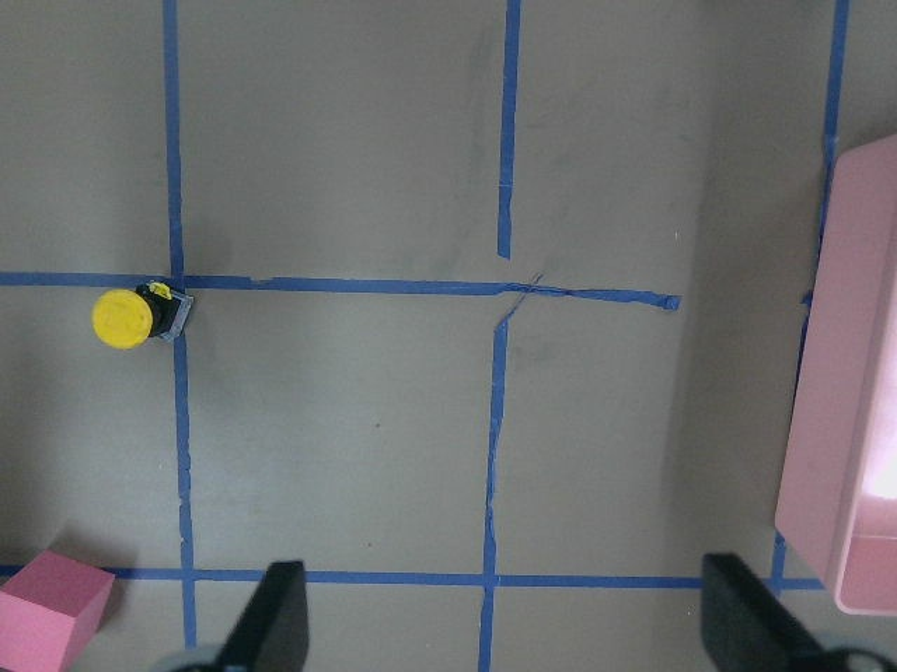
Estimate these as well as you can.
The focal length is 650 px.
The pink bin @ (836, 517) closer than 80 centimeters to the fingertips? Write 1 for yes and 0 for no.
1
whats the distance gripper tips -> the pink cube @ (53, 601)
44.4 centimeters from the fingertips.
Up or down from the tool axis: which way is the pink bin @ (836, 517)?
You'd move down.
